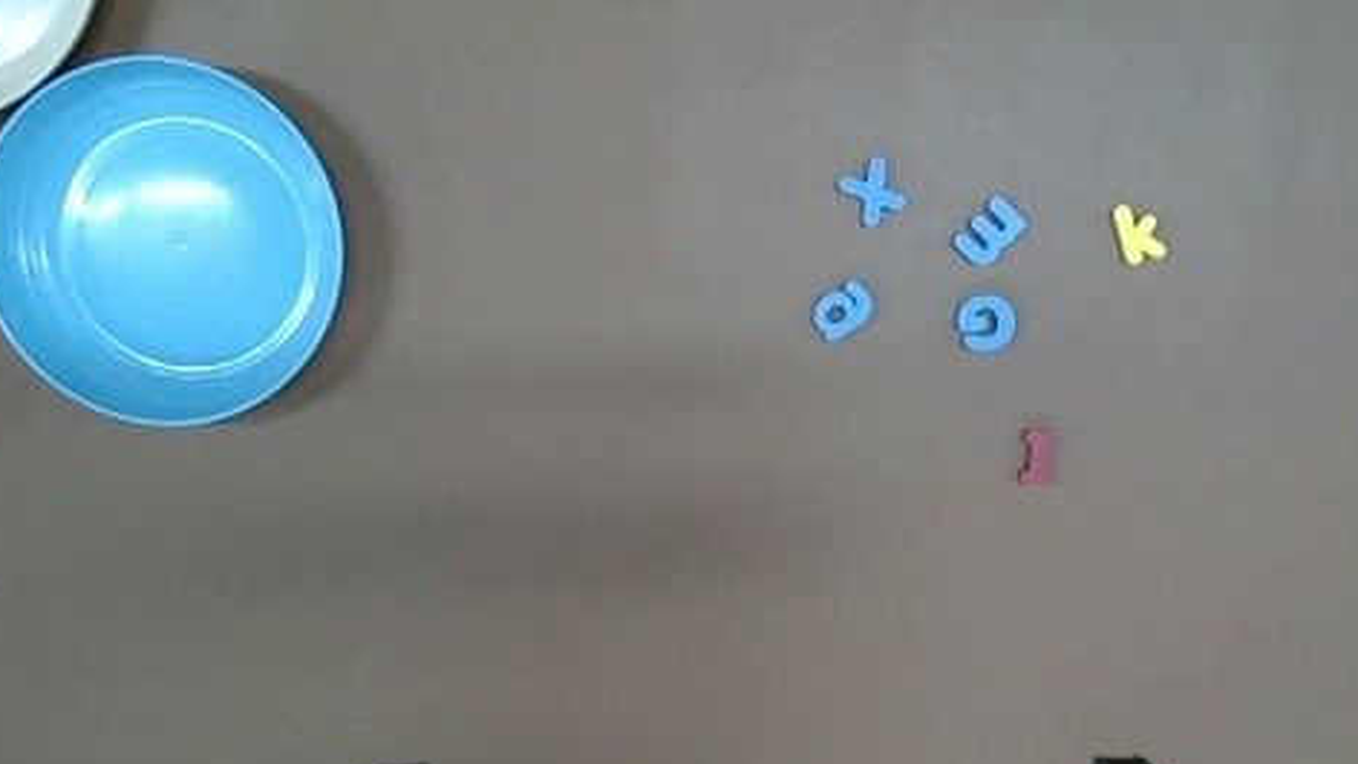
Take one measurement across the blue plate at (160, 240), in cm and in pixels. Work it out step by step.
True span ≈ 19.8 cm
Opposite edges: (158, 59), (158, 425)
Span in pixels = 425 - 59 = 366 px
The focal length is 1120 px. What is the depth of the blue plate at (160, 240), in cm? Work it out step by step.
Distance from the camera = focal length · true span / span in pixels = 1120 · 19.8 / 366 = 60.6 cm
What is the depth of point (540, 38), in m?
0.608
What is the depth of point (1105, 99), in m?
0.613
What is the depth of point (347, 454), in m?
0.635
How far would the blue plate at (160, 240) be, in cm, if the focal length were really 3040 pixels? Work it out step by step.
Distance from the camera = focal length · true span / span in pixels = 3040 · 19.8 / 366 = 164.5 cm
